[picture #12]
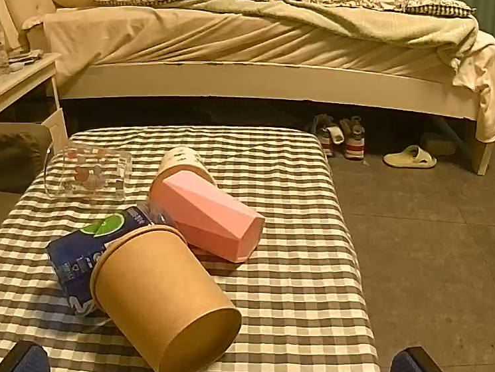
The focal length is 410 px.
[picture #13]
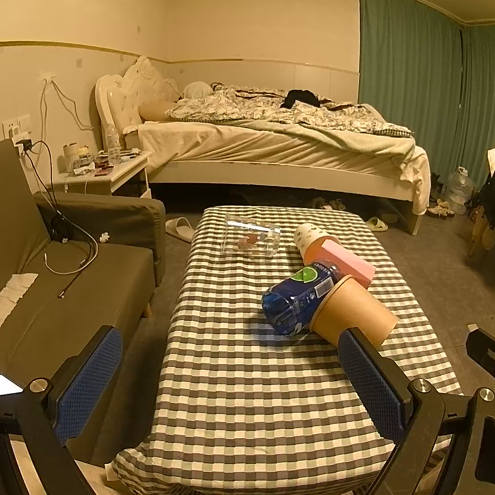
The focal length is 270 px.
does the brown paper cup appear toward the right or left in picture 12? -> Left
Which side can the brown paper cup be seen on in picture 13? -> Right
